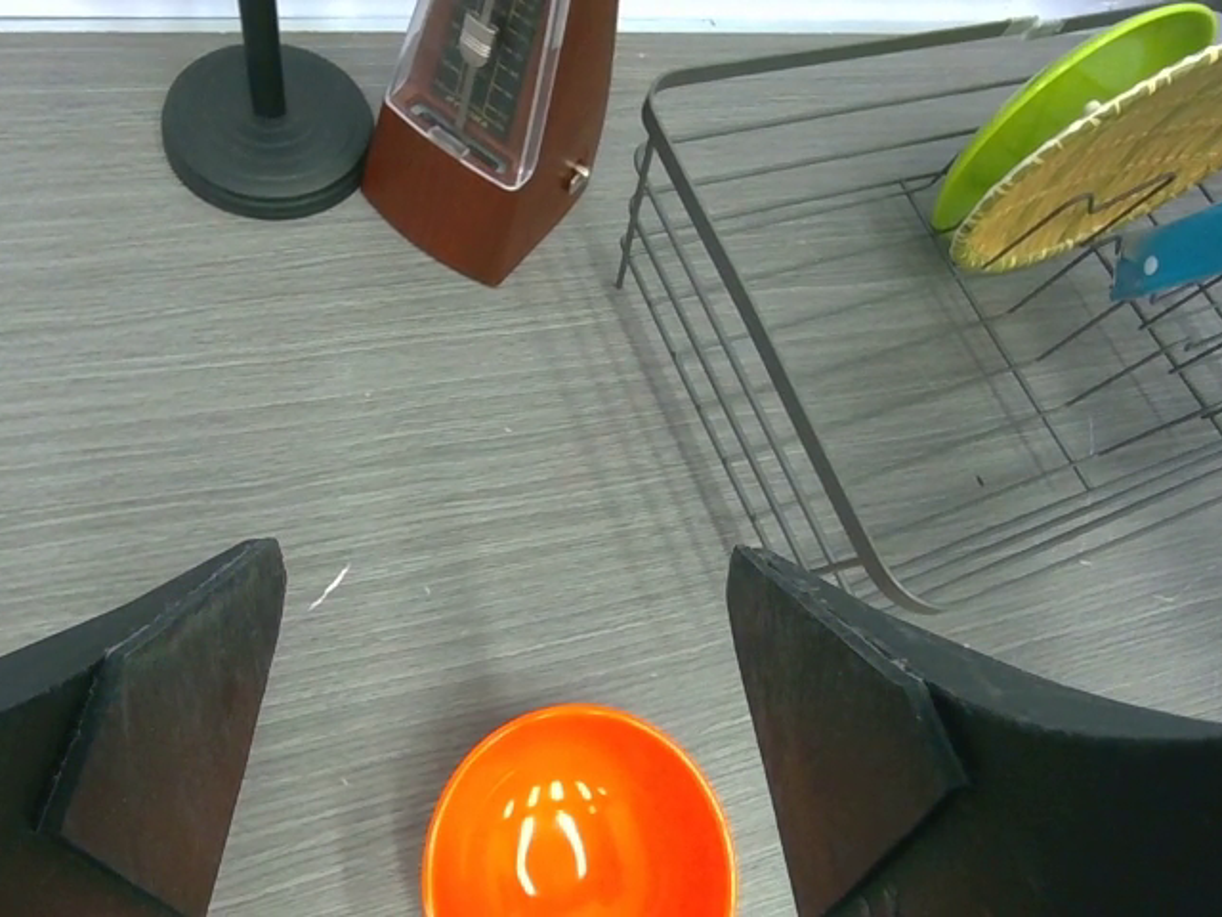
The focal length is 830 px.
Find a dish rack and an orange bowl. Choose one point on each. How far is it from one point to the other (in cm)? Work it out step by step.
Dish rack: pixel (974, 428), depth ≈ 45.8 cm
Orange bowl: pixel (575, 831), depth ≈ 31.5 cm
Gap in the image plane ≈ 28.2 cm
Depth gap = 45.8 - 31.5 = 14.3 cm
Total distance = √(gap in the image plane² + depth gap²) = √(28.2² + 14.3²) = 31.6 cm
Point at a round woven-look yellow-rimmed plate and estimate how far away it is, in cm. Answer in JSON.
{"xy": [1182, 123], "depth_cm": 38.4}
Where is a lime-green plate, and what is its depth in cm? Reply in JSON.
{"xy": [1043, 96], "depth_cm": 39.2}
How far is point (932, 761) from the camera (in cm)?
7.7
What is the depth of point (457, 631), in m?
0.363
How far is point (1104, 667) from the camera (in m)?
0.418
